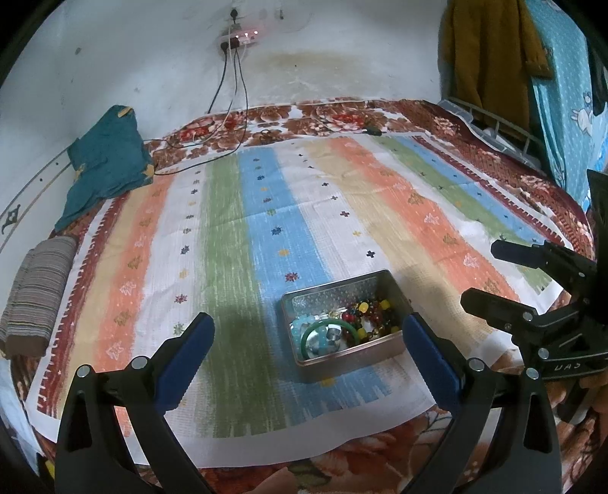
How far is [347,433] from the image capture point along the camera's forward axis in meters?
0.180

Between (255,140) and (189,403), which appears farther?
(255,140)

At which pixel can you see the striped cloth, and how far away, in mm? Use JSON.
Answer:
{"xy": [228, 236], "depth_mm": 442}

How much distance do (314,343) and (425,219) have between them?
1.186 ft

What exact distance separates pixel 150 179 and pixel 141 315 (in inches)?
22.21

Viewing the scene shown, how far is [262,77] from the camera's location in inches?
32.87

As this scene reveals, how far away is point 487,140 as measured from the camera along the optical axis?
847 millimetres

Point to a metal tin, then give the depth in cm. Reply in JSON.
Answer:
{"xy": [384, 283], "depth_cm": 29.6}

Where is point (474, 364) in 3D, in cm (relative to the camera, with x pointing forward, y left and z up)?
(6.1, -6.0, -4.1)

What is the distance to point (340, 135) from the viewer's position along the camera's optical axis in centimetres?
82.2

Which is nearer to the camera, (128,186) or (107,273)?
(107,273)

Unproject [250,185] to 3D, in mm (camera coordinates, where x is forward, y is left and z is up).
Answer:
(578, 148, 170)

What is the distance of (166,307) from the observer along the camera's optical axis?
32.0 cm

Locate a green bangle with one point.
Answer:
[309, 331]

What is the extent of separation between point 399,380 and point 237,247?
34.3 centimetres

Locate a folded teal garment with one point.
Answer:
(106,163)

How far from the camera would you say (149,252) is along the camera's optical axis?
0.412 meters

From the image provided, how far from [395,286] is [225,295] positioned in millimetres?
245

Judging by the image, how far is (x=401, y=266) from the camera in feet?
1.217

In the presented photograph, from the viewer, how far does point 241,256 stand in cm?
40.3

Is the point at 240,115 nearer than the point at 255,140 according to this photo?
No
